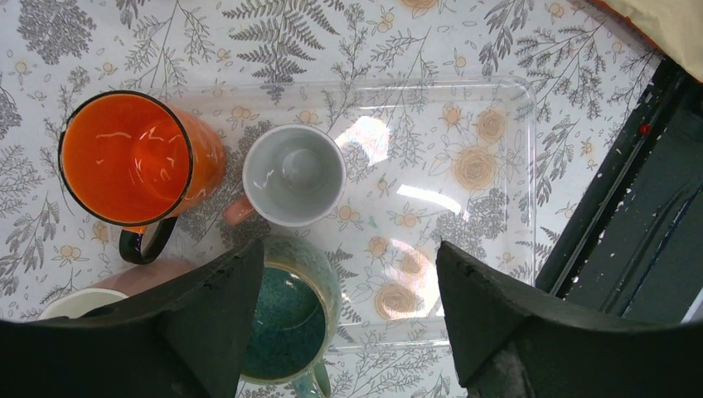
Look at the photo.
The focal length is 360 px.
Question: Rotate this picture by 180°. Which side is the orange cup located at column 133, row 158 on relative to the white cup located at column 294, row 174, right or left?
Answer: right

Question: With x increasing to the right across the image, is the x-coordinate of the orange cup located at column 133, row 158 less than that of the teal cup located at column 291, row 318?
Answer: yes

